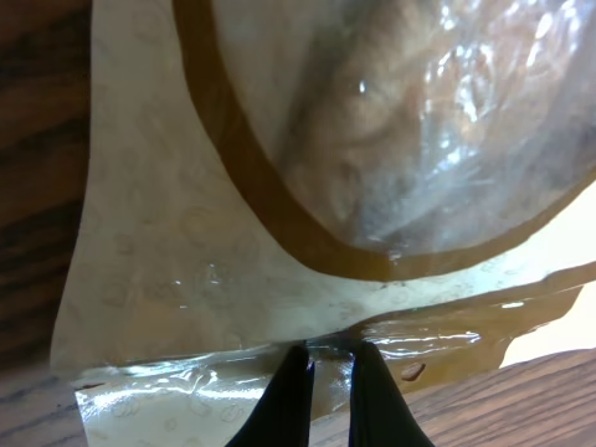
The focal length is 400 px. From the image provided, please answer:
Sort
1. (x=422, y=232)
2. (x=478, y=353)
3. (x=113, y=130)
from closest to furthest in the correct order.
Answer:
(x=113, y=130) < (x=422, y=232) < (x=478, y=353)

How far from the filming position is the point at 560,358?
5.22 inches

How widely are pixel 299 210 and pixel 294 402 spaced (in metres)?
0.04

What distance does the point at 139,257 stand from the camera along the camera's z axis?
0.241ft

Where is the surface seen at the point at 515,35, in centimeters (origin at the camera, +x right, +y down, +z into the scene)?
(4.3, -3.7, 7.8)

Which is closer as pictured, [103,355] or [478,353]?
[103,355]

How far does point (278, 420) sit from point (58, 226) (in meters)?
0.05

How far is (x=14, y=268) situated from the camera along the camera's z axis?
2.68 inches

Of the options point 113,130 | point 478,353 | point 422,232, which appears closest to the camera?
point 113,130

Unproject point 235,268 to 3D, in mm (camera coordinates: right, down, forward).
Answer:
(-12, 9, 81)

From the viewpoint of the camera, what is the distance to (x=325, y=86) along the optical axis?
71mm

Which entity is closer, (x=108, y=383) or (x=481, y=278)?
(x=108, y=383)

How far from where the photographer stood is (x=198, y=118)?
0.221ft

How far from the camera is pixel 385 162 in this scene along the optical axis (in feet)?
0.26

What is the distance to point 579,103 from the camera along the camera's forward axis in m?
0.09

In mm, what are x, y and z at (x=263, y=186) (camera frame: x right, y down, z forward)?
(-6, -7, 76)

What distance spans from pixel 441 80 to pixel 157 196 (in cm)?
5.7

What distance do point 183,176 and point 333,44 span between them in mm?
34

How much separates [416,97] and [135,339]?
7.2 centimetres

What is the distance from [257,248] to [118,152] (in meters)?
0.03

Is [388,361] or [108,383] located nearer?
[108,383]

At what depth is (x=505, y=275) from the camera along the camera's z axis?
0.346 ft

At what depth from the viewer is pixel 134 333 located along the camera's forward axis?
0.257 ft
